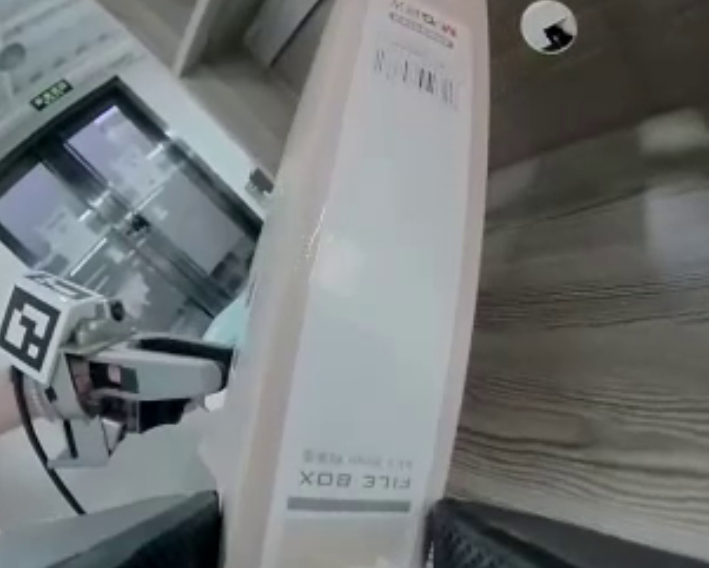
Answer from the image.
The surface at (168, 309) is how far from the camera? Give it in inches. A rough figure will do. Around 122 inches
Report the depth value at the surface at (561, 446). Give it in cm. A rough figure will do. Around 15 centimetres
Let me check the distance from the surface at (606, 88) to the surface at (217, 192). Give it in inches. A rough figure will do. Around 143 inches
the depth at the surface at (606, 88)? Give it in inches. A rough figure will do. Around 11 inches
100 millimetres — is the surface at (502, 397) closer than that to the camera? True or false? False
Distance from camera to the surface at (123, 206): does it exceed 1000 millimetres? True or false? True
